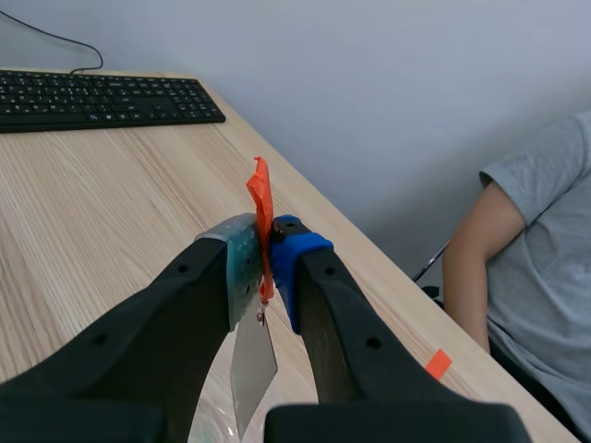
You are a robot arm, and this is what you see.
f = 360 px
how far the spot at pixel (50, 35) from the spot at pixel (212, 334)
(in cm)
79.0 cm

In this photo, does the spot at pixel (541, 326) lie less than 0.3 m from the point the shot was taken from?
nope

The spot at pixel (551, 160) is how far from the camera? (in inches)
26.8 in

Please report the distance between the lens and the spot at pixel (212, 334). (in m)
0.098 m

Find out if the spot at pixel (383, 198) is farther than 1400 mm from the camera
nope

